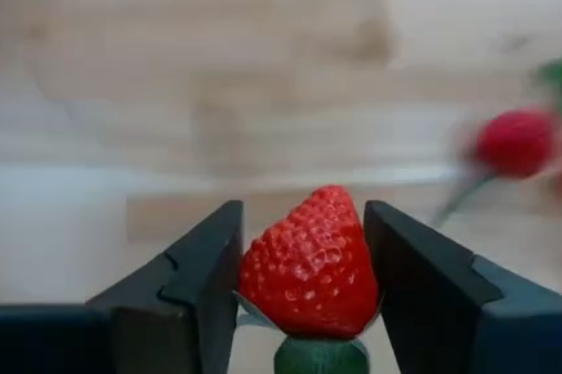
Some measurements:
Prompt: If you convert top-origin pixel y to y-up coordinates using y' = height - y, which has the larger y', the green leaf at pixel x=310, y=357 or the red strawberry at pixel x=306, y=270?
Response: The red strawberry.

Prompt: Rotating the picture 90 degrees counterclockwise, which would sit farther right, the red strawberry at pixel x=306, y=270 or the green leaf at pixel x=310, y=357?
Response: The green leaf.

